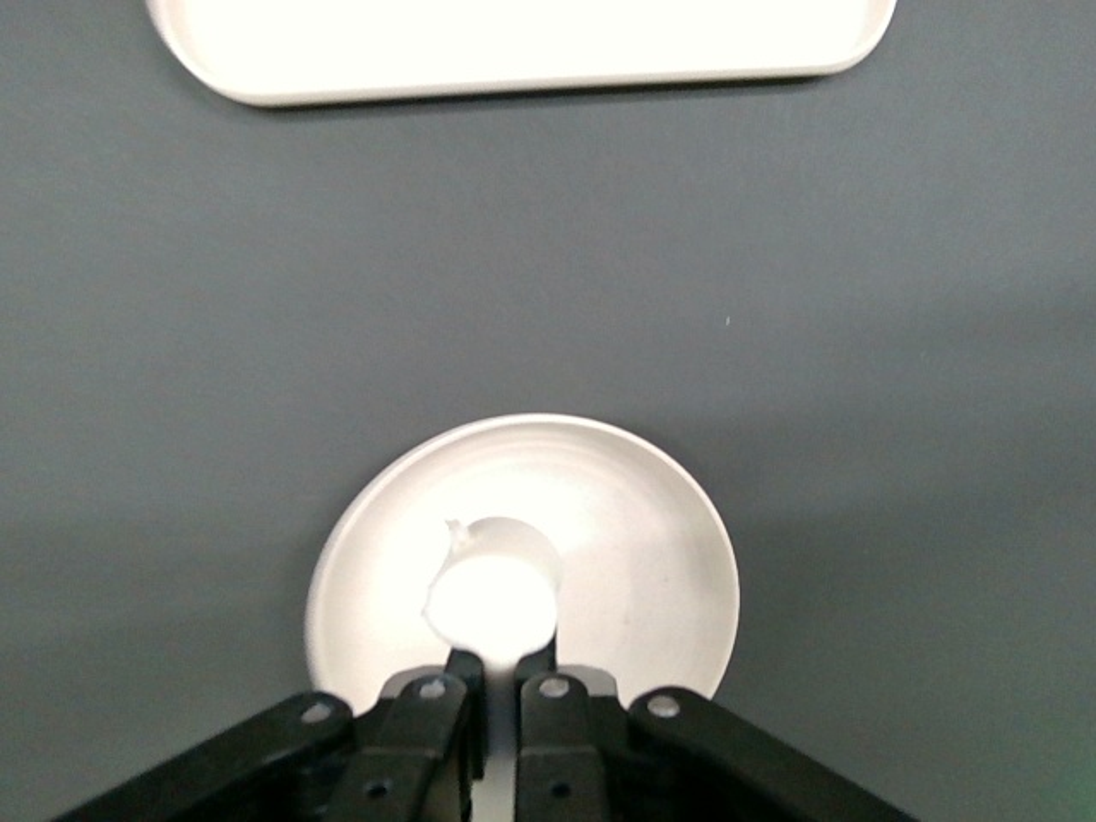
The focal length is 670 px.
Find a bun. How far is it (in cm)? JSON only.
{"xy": [494, 596], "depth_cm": 13.2}
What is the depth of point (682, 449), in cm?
32.3
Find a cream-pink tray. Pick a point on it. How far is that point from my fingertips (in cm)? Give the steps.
Where the fingertips would meet: at (511, 669), depth ≈ 16.4 cm
Cream-pink tray: at (514, 43), depth ≈ 27.7 cm
Ahead = object depth - fingertip depth = 27.7 - 16.4 = 11.3 cm
Right of the fingertips ≈ -0.6 cm
Down from the fingertips ≈ -21.9 cm
Total distance = √(ahead² + right² + down²) = √(11.3² + (-0.6)² + (-21.9)²) = 24.7 cm
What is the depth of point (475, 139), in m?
0.285
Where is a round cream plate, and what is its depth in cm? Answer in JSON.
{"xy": [660, 548], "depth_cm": 31.5}
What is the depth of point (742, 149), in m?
0.301
